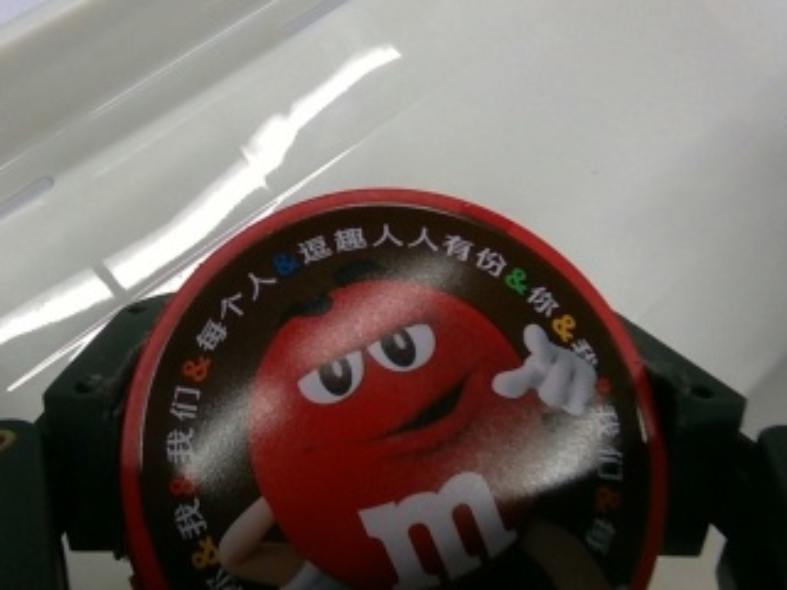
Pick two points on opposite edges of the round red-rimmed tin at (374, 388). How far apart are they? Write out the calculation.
Actual size ≈ 6.7 cm
Edges: (131, 388), (648, 388)
Size in the image = 648 − 131 = 517 px
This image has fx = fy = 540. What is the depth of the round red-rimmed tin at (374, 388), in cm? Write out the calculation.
Distance = focal length × actual size / size in the image = 540 × 6.7 / 517 = 7.0 cm
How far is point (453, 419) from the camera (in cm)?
6.8
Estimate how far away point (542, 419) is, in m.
0.07
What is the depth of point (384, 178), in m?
0.16
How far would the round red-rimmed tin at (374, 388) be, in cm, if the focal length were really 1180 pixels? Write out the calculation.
Distance = focal length × actual size / size in the image = 1180 × 6.7 / 517 = 15.3 cm
